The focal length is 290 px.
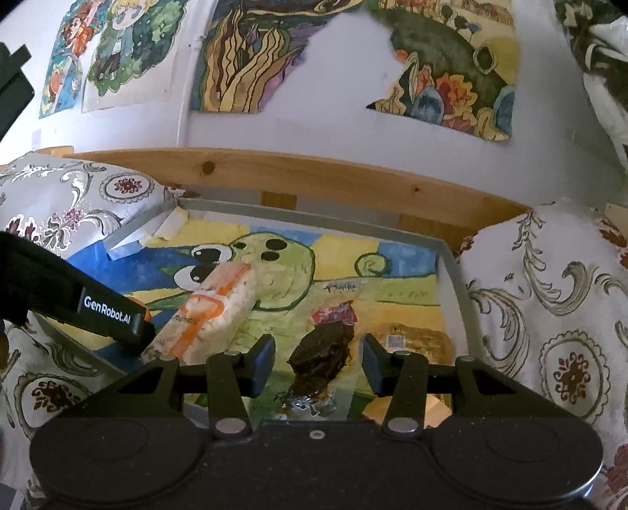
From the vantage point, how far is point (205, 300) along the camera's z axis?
19.1 centimetres

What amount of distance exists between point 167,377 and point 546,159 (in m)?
0.56

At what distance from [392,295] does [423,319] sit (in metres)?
0.04

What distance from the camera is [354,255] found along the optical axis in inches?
12.40

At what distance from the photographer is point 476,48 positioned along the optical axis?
313 mm

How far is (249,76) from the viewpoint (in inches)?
14.95

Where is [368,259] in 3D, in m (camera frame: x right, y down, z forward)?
(0.054, -0.012, 0.311)

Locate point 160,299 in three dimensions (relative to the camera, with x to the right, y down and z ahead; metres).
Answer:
(-0.141, 0.026, 0.236)

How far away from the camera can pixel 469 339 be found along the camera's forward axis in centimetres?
18.8

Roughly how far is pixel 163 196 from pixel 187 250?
101 mm

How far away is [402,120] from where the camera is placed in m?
0.38

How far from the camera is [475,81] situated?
0.34 meters

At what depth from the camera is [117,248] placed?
0.26 metres

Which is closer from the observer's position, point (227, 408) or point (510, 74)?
point (227, 408)

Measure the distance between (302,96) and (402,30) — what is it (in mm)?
197

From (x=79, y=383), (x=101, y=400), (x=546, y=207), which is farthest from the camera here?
(x=546, y=207)

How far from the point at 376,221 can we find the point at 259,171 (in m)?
0.17

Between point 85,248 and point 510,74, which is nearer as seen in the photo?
point 85,248

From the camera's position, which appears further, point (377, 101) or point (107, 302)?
point (377, 101)

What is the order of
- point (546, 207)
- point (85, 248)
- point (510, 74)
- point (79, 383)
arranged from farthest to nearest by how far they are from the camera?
1. point (510, 74)
2. point (546, 207)
3. point (85, 248)
4. point (79, 383)

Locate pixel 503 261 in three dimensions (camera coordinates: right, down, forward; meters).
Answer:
(0.180, -0.009, 0.243)

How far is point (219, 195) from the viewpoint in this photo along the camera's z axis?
0.39 meters

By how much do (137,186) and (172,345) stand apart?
0.27 m
